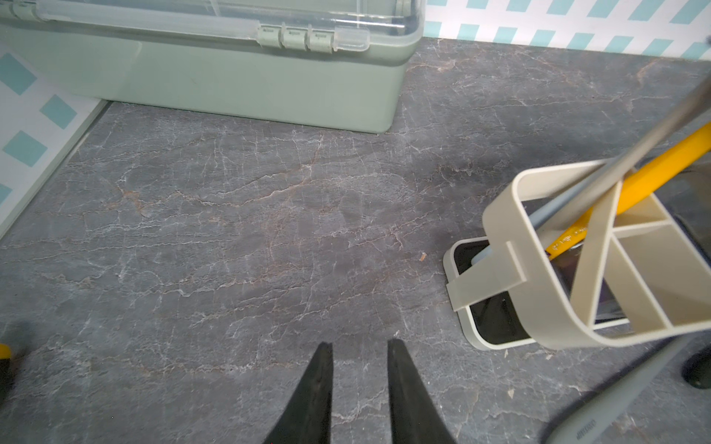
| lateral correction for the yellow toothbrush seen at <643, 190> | right: 13.9 cm |
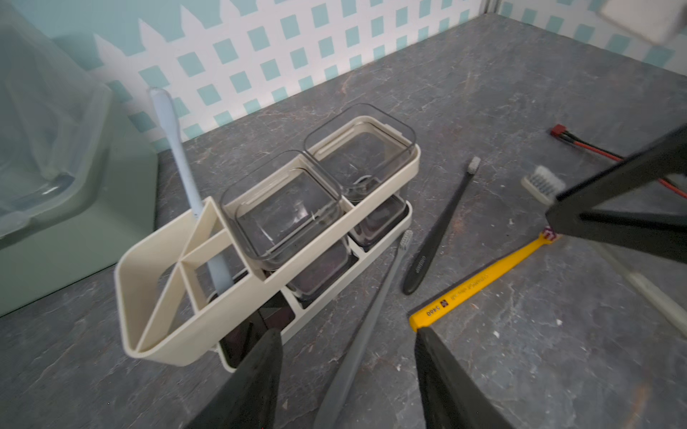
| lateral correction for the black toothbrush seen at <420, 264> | right: 7.4 cm |
